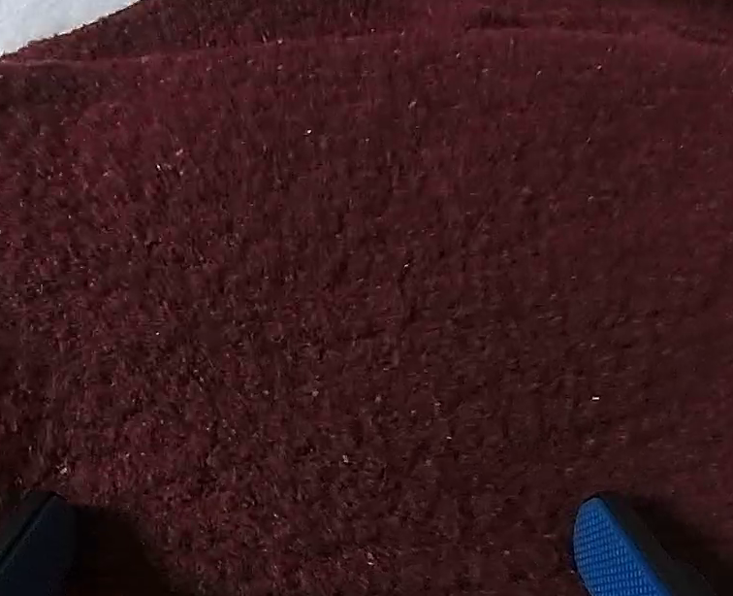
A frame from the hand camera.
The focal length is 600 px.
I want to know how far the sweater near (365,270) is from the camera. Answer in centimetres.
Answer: ~11.8 cm
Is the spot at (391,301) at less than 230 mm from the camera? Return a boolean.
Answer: true
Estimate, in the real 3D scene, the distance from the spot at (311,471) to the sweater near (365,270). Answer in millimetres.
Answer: ~40 mm
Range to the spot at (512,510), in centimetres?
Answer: ~10.6 cm
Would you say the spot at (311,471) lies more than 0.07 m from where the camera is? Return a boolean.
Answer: true
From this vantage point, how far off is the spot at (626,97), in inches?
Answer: ~5.3 in
